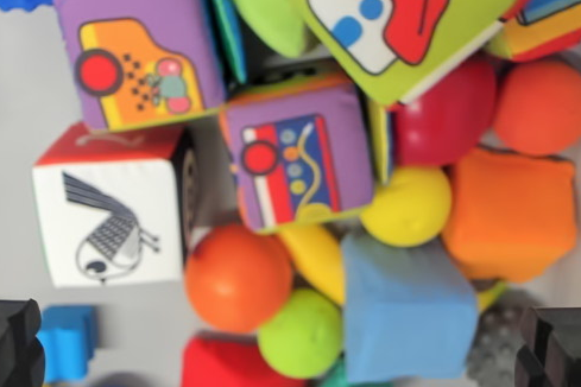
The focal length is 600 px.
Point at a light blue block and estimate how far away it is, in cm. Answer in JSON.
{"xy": [408, 308], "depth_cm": 36.5}
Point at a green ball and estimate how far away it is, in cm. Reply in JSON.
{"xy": [301, 332], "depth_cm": 40.7}
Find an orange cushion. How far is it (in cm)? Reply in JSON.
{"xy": [511, 214], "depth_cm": 40.1}
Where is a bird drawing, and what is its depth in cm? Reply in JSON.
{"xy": [111, 219], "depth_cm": 34.4}
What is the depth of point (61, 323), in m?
0.425
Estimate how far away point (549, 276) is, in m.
0.446
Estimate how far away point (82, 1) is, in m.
0.305
